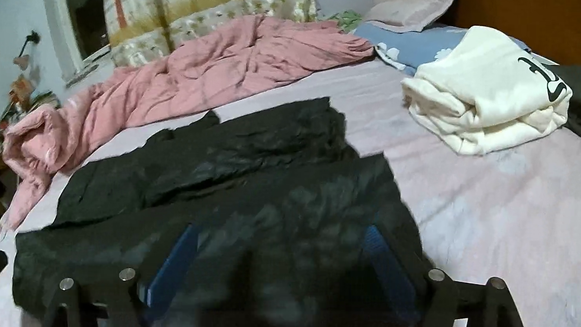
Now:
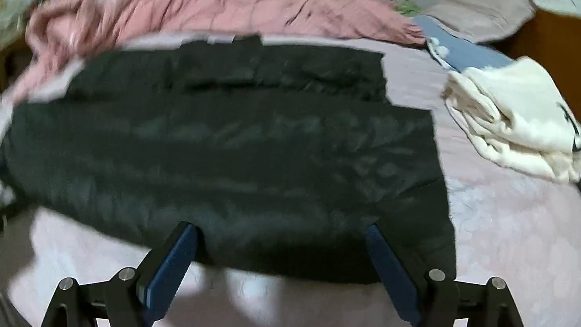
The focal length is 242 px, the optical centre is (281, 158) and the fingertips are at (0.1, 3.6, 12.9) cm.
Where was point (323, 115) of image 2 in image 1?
[278, 201]
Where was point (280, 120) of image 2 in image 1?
[241, 220]
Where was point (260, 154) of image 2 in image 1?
[231, 260]
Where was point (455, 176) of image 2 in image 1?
[433, 194]
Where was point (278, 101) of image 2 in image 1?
[236, 198]
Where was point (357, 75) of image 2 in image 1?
[306, 134]
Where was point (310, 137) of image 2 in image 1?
[271, 227]
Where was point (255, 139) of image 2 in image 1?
[224, 245]
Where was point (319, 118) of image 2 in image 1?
[275, 205]
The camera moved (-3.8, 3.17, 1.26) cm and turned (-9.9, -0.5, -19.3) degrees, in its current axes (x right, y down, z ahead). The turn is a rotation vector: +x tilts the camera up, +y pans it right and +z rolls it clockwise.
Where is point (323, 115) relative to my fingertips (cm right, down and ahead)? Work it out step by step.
In image 1: (278, 201)
Lens distortion: small
Without the rotation = (278, 201) rotated by (9.9, 0.5, 19.3) degrees = (273, 157)
Disparity in x = 273 - 323 = -50 px
Pixels from centre = 273 - 281 = -8 px
Depth = (focal length * move right - pixels from centre * move ahead) / disparity = (242 * (-3.8) - (-8) * 1.26) / (-50) = (-919.6 - (-10.08)) / (-50) = -909.52 / (-50) = 18.2 cm
Right of the camera = (x - centre x) * depth / focal length = (323 - 281) * 18.2 / 242 = 3.2 cm
Down from the camera = (y - centre y) * depth / focal length = (115 - 158) * 18.2 / 242 = -3.2 cm
Offset = (right, down, depth) - fingertips = (3.2, -3.2, 18.2) - (0.1, 3.6, 12.9) = (3.1, -6.8, 5.3) cm
Would closing now pinch that exact spot? no
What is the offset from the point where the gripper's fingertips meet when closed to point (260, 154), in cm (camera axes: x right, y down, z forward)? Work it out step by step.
In image 1: (231, 260)
Lens distortion: too large to triangulate
Depth by eye: about 15.5 cm
Right of the camera = (x - centre x) * depth / focal length = (260 - 281) * 15.5 / 242 = -1.3 cm
Down from the camera = (y - centre y) * depth / focal length = (154 - 158) * 15.5 / 242 = -0.3 cm
Offset = (right, down, depth) - fingertips = (-1.3, -0.3, 15.5) - (0.1, 3.6, 12.9) = (-1.4, -3.9, 2.6) cm
Would closing now pinch that exact spot? no
